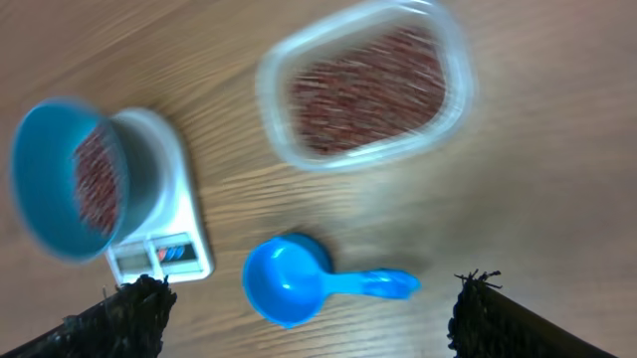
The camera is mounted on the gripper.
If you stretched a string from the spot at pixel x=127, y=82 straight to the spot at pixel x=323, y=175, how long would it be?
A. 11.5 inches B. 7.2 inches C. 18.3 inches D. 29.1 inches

A

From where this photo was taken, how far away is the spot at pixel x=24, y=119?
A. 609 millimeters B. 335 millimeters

B

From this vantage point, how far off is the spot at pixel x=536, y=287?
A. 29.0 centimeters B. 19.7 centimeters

A

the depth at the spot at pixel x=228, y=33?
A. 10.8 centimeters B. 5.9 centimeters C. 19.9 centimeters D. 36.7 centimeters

D

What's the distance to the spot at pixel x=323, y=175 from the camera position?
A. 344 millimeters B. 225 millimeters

A

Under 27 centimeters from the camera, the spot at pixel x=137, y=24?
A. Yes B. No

B

